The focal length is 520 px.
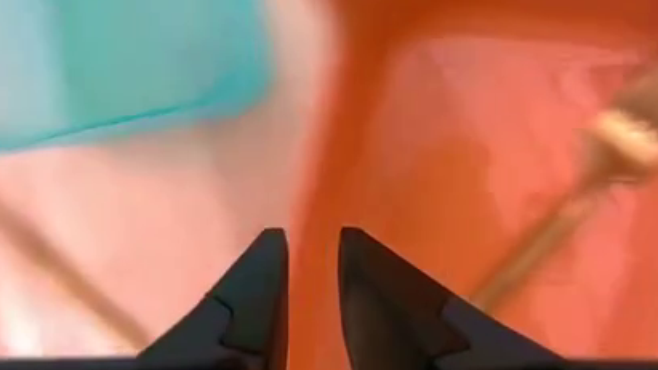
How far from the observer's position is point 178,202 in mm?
229

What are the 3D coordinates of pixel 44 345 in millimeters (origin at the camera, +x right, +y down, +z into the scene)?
(-144, 81, 248)

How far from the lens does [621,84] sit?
0.624 feet

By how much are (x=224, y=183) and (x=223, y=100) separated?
0.04 meters

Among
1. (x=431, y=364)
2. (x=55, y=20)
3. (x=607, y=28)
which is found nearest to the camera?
(x=431, y=364)

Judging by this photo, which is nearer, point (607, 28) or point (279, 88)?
point (607, 28)

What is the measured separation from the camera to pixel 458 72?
0.20m

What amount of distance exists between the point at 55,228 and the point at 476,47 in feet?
0.68

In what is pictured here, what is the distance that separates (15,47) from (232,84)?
0.400ft

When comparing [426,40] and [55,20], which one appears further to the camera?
[55,20]

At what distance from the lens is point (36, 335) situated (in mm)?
248

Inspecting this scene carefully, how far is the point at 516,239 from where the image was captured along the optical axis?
0.20m

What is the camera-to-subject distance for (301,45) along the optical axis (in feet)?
0.70

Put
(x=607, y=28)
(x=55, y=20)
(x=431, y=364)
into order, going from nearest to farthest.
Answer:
1. (x=431, y=364)
2. (x=607, y=28)
3. (x=55, y=20)

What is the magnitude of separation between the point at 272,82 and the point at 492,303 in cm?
12.1

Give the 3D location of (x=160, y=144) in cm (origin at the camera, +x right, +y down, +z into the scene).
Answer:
(-7.7, -1.8, 22.9)

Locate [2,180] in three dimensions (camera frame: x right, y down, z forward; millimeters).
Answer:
(-168, -2, 248)

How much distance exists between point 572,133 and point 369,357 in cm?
13.9

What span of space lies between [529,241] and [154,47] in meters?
0.17

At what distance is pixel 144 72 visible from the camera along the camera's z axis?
229 mm

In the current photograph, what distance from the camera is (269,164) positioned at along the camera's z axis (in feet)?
0.72

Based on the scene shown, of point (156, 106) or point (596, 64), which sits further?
point (156, 106)

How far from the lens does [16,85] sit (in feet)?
0.80
